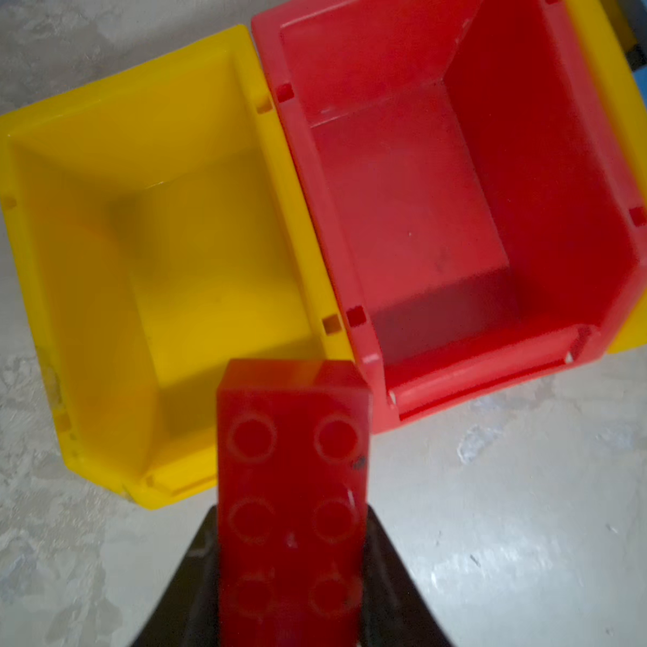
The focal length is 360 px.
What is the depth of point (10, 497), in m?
0.224
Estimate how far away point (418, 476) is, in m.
0.211
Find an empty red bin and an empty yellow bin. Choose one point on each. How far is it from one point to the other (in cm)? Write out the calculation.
Empty red bin: at (547, 168), depth ≈ 16.0 cm
Empty yellow bin: at (138, 140), depth ≈ 17.7 cm
Offset in the image plane ≈ 18.9 cm
Depth offset = 17.7 − 16.0 = 1.7 cm
Total distance = √(offset in the image plane² + depth offset²) = √(18.9² + 1.7²) = 19.0 cm
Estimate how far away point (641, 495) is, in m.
0.203
